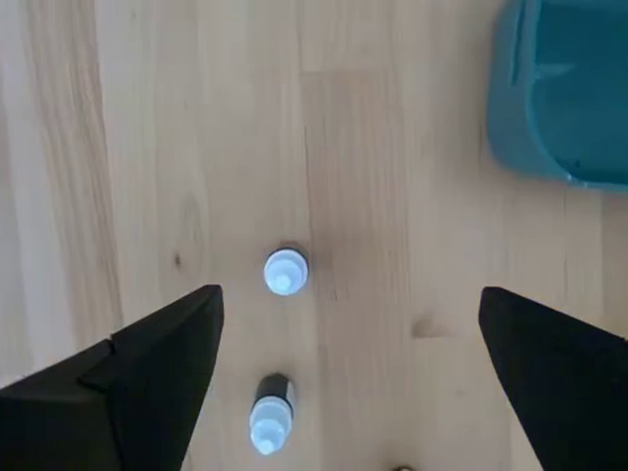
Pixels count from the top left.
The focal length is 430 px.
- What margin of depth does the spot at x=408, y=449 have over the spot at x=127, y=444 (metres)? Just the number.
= 0.149
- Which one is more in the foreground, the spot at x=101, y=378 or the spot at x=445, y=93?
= spot at x=101, y=378
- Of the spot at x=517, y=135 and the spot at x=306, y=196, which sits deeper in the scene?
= spot at x=306, y=196
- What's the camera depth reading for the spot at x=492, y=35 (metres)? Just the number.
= 0.196
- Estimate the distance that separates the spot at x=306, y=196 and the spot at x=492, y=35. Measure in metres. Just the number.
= 0.115
